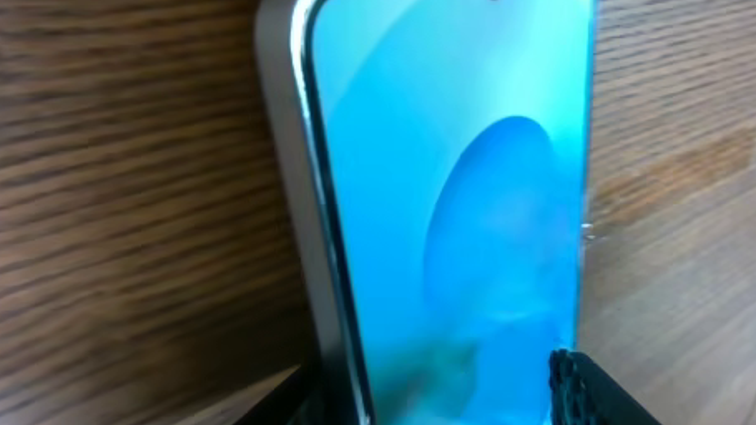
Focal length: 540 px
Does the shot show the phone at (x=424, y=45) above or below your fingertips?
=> above
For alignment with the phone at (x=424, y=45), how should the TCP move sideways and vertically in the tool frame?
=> 0.004 metres to the left, then 0.057 metres up
